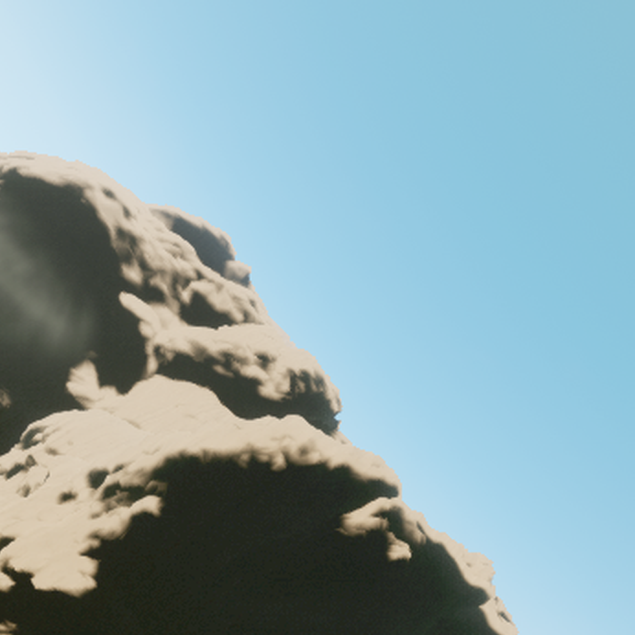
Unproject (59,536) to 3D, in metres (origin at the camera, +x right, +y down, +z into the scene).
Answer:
(-16.19, 13.74, 34.43)

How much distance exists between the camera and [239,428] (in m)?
39.8

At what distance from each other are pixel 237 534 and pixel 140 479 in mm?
7227

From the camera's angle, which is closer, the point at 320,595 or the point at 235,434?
the point at 320,595

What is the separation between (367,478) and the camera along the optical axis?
38.0m

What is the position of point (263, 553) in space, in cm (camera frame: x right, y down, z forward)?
(-336, 1415, 3408)

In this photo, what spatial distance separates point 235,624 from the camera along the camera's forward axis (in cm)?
3537

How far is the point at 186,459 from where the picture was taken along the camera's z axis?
36.0m

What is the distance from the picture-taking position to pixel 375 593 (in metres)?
35.0

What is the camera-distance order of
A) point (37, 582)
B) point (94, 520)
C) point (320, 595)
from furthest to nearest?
point (94, 520)
point (320, 595)
point (37, 582)

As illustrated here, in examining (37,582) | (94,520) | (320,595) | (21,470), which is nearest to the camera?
(37,582)

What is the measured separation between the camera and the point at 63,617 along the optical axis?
3105 centimetres

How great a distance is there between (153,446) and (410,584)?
19.0 metres

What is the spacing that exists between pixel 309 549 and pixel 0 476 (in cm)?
3574

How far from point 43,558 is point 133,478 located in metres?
7.23

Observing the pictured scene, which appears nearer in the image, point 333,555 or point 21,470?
point 333,555

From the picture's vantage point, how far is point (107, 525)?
34.4 meters

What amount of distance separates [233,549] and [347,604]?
7.58 m

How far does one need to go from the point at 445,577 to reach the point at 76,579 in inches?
954

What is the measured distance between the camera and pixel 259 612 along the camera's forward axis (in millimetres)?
35097

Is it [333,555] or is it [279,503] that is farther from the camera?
[279,503]

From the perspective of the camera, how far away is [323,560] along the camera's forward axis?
111ft

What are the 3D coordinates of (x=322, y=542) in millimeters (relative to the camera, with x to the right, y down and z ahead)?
(132, 13534, 34542)
